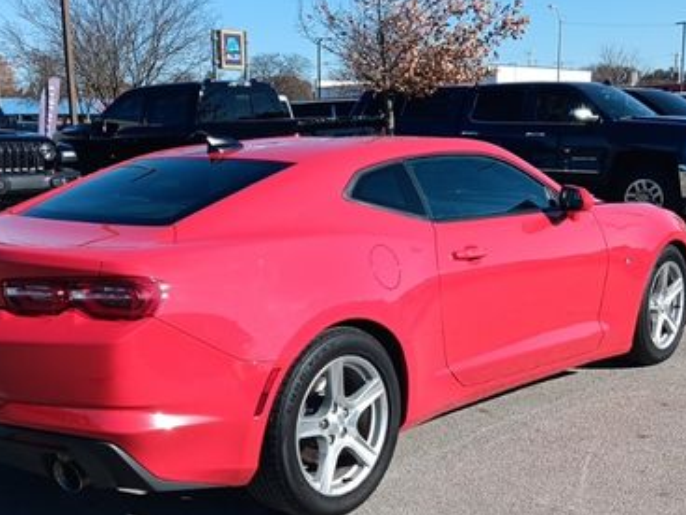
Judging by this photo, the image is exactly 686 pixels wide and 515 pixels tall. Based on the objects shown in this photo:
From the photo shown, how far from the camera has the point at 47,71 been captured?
34333 mm

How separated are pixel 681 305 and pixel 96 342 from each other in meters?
4.36

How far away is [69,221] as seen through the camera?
13.8ft

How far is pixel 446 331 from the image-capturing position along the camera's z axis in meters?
4.46

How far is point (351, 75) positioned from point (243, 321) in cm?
1660

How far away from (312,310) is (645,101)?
12.8 m

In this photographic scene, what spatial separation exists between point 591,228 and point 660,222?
88 centimetres

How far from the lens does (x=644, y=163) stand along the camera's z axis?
13360mm

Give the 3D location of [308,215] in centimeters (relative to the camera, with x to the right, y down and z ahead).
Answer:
(-14, -17, 406)

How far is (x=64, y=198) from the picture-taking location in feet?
15.3

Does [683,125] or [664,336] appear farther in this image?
[683,125]

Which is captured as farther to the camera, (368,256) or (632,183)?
(632,183)

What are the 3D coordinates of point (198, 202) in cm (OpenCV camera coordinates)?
(-58, -22, 404)

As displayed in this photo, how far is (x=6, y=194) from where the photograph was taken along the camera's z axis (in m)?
11.0

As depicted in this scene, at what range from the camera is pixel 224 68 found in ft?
78.9

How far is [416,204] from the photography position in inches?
180

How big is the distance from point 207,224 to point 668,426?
8.87ft

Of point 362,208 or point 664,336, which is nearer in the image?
point 362,208

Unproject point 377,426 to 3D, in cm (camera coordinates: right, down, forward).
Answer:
(14, 69, 412)

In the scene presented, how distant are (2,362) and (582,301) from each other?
3.14m

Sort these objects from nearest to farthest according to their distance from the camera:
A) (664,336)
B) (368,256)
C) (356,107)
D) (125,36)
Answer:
(368,256) → (664,336) → (356,107) → (125,36)

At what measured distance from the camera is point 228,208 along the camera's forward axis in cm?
393

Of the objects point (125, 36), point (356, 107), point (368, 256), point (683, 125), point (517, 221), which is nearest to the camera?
point (368, 256)
